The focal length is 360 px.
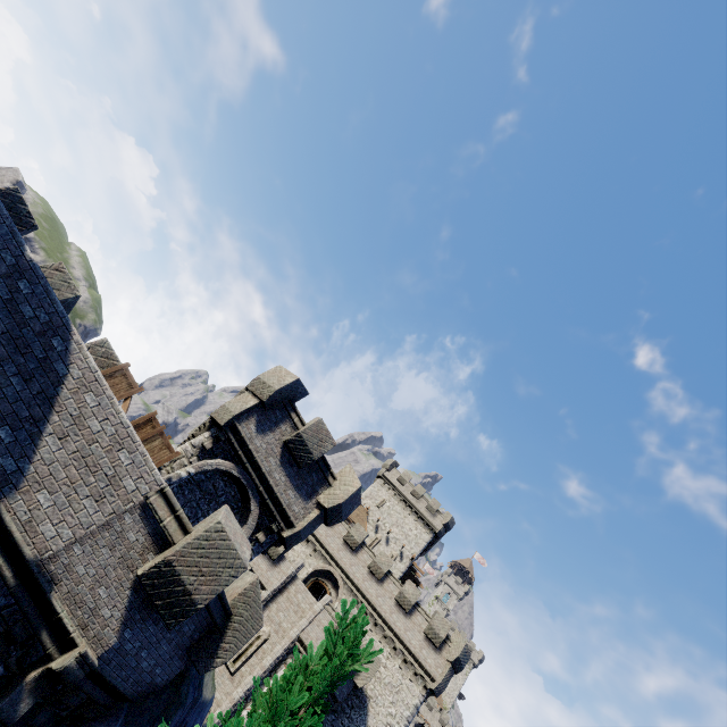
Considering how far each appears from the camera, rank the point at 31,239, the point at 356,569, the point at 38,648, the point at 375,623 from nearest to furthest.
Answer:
the point at 38,648 < the point at 375,623 < the point at 356,569 < the point at 31,239

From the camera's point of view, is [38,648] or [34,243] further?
[34,243]

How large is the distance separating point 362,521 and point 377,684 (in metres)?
18.4

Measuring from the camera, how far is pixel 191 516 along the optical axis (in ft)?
52.8

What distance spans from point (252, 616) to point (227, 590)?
1.13m

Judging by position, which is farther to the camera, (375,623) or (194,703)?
(375,623)

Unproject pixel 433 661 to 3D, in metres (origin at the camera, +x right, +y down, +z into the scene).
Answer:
(5.08, 21.69, 26.44)

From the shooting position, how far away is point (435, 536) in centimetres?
4612

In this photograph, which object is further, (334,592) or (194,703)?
(334,592)

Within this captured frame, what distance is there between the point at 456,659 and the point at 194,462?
25.7 m

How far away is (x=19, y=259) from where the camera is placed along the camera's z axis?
8.31 meters

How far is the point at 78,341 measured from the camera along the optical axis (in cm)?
847

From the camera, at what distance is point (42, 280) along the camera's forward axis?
844 centimetres

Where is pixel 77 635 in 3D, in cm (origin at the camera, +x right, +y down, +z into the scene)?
(-554, 528, 705)

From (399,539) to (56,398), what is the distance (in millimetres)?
43463

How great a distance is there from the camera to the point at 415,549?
145 feet

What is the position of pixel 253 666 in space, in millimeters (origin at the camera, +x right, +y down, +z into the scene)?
(-6432, 17762, 21328)

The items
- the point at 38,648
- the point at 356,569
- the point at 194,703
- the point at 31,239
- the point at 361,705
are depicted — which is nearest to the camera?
the point at 38,648

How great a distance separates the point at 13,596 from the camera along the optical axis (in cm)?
683

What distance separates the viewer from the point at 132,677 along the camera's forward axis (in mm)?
8203

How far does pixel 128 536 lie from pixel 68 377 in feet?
12.4

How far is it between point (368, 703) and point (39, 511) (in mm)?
27052

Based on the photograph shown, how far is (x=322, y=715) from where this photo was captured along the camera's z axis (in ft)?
16.6
